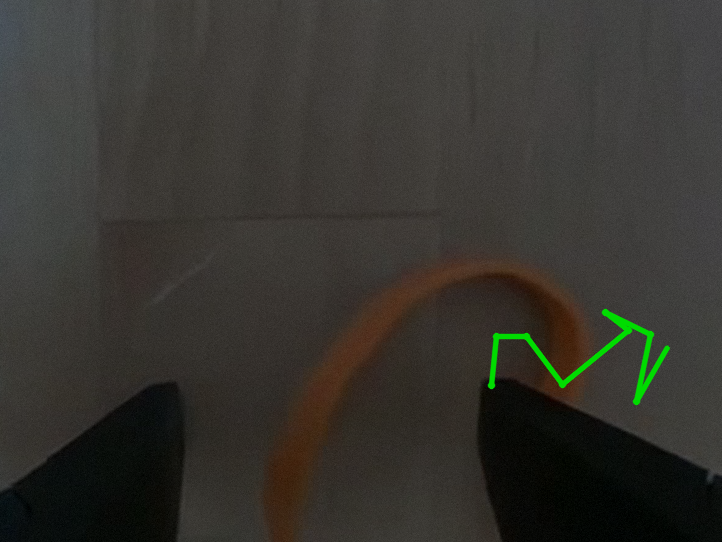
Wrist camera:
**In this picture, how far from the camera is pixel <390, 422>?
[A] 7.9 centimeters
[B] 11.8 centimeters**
[B]

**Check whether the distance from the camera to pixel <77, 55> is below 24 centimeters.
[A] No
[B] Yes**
[B]

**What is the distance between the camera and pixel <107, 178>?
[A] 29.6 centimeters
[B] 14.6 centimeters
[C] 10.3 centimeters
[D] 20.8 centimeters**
[C]

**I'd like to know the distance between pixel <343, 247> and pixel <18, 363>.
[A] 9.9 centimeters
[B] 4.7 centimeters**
[B]

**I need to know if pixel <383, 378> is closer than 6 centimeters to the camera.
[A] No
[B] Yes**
[A]

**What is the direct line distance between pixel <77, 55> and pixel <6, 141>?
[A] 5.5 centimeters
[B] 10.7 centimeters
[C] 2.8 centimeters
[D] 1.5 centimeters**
[D]

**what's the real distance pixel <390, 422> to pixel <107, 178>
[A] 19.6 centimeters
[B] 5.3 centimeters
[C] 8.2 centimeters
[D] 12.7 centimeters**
[B]

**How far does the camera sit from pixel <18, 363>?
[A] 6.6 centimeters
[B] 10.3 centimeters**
[B]

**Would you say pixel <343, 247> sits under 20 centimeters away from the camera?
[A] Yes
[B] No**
[A]

